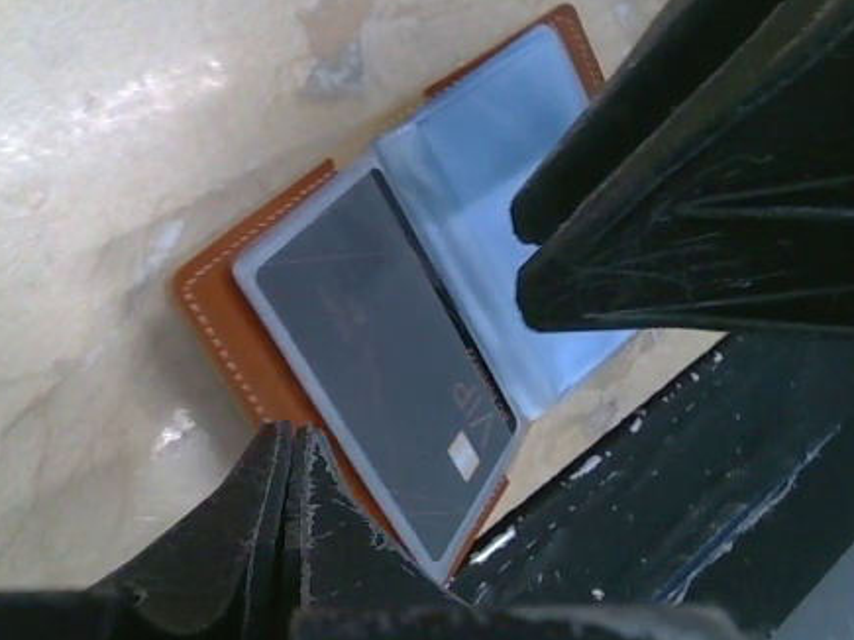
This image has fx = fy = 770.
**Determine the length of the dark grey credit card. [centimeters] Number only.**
8.1

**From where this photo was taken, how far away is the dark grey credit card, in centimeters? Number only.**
17.8

